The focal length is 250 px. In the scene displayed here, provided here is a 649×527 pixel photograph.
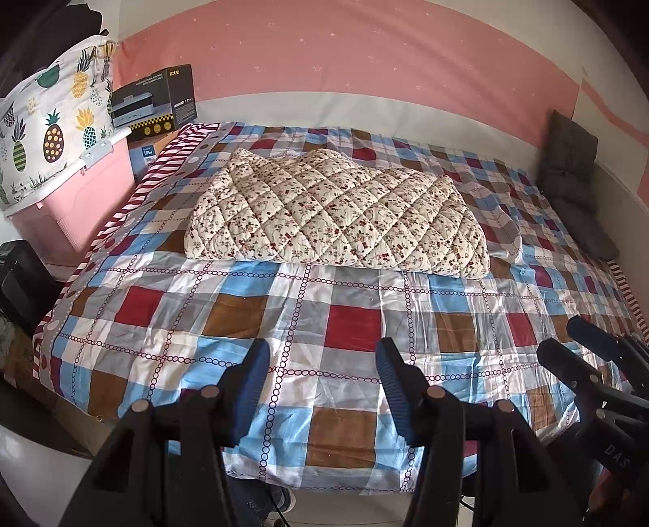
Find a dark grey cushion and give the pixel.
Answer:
[572, 162]

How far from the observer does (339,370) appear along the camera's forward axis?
0.281m

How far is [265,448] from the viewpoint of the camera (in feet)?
0.693

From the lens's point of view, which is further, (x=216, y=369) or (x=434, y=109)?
(x=434, y=109)

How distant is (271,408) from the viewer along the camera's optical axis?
0.791 feet

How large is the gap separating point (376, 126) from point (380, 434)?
96.0 cm

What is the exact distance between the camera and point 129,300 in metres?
0.306

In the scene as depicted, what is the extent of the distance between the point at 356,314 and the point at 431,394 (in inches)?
10.69

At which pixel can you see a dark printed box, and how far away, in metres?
(156, 101), 0.577 metres

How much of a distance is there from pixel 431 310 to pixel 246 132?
82.0cm

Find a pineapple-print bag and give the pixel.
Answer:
(53, 122)

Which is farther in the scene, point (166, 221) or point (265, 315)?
point (166, 221)

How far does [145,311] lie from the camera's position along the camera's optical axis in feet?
0.982

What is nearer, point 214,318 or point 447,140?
point 214,318

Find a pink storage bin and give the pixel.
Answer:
(81, 195)

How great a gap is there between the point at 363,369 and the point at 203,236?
0.972ft

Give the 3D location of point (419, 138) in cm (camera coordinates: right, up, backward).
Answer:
(38.8, 55.4, -82.1)

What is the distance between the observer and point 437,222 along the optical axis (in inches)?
14.83

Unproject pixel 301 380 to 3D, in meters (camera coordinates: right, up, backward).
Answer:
(-0.023, -0.116, -0.268)

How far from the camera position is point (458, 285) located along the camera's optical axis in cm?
39.4

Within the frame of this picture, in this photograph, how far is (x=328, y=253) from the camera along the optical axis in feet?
1.154
